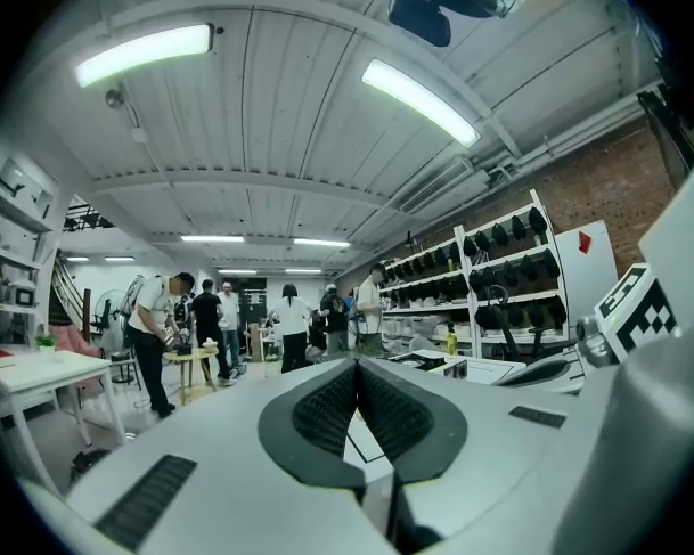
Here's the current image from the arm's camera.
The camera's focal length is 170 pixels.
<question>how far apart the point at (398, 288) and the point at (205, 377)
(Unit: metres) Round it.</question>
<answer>3.66 metres</answer>
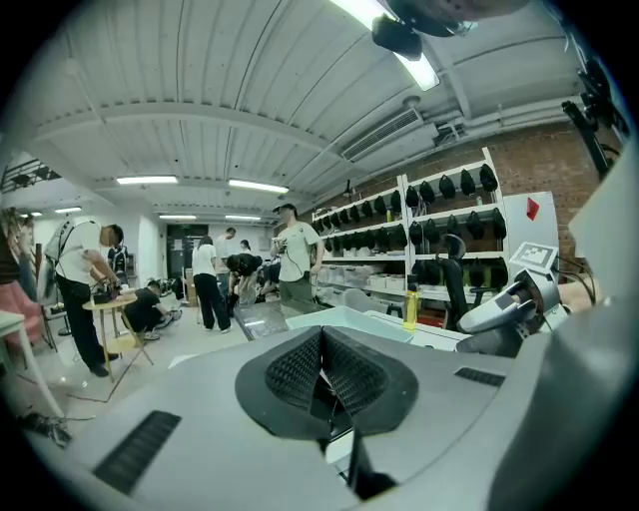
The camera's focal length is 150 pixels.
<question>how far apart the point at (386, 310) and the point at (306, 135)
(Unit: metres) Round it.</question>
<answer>2.54 metres</answer>
